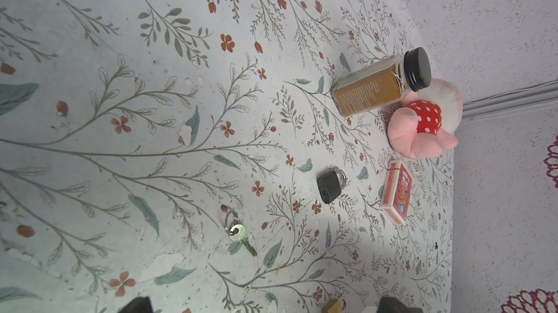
Q: Explaining to a person looking back at the camera: is the key at x=238, y=231 on their left or right relative to the spice jar?
A: right
Q: A card covers exactly one half of the image, right or left. Which half must it be if the spice jar is hidden?
A: right
Q: Rotate this image 180 degrees: would the spice jar then appear higher than the key at x=238, y=231?
A: no
